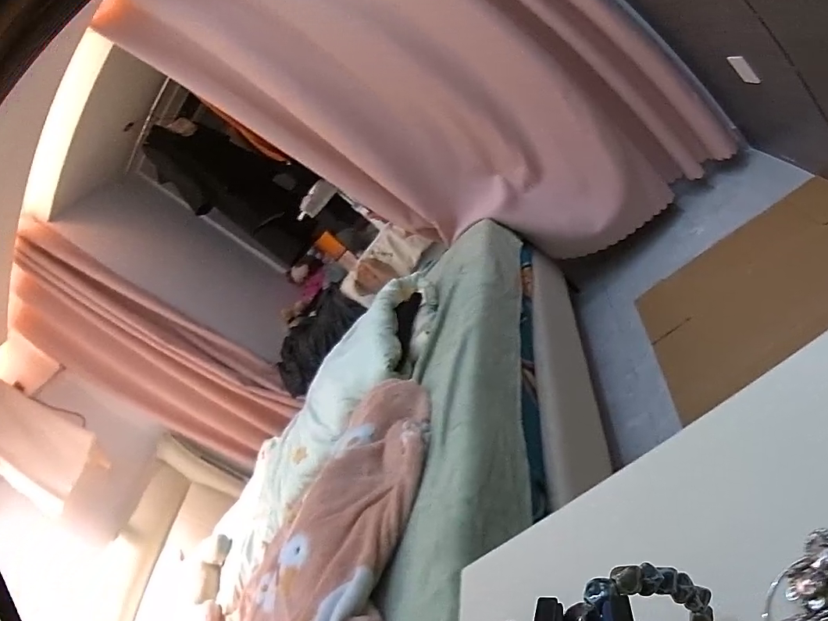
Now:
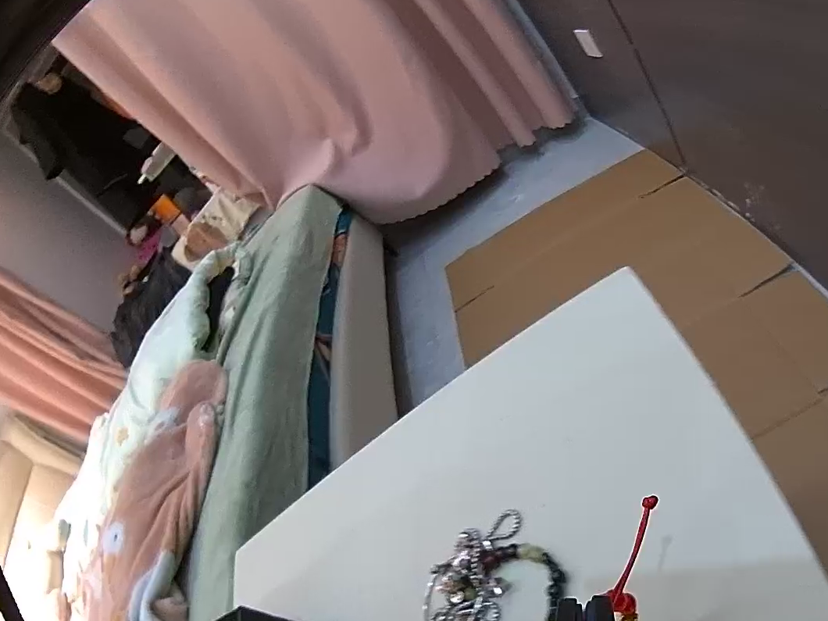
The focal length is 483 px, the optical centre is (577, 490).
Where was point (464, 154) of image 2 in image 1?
[638, 187]
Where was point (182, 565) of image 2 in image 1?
[380, 584]
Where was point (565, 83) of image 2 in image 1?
[722, 115]
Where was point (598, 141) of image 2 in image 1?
[766, 171]
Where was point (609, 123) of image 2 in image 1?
[773, 153]
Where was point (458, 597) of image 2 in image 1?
[818, 603]
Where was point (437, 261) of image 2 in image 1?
[623, 296]
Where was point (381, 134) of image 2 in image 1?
[552, 170]
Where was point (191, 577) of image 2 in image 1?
[393, 596]
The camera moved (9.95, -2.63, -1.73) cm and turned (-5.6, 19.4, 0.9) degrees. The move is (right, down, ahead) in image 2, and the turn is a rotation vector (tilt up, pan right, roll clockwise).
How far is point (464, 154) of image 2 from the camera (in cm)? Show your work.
Same point in image 1: (638, 187)
Lens distortion: too large to triangulate
Depth ≈ 116.8 cm
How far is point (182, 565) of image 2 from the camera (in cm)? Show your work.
Same point in image 1: (380, 584)
Lens distortion: too large to triangulate
Depth ≈ 45.0 cm
